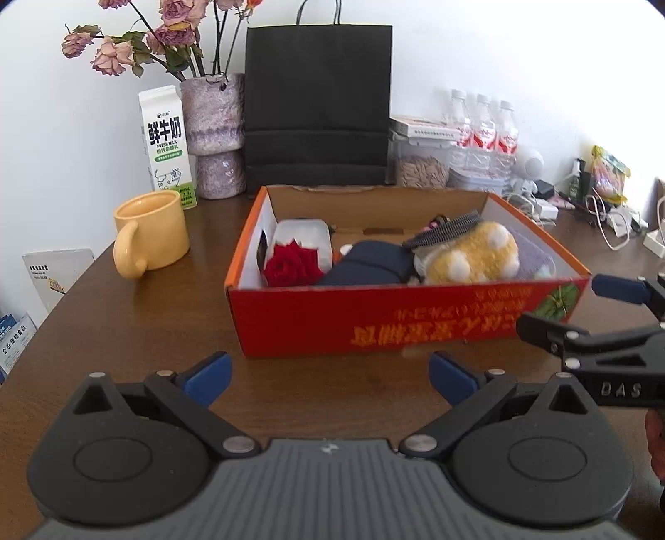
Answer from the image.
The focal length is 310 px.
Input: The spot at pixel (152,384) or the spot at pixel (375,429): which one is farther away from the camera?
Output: It's the spot at pixel (375,429).
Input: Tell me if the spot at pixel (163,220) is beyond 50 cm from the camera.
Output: no
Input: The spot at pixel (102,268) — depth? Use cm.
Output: I'd estimate 35.2 cm.
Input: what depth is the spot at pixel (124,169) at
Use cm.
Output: The depth is 60.4 cm.
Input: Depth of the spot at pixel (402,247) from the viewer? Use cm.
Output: It's roughly 31.8 cm from the lens.
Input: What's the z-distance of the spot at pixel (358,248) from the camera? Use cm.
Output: The camera is 31.8 cm from the spot at pixel (358,248).
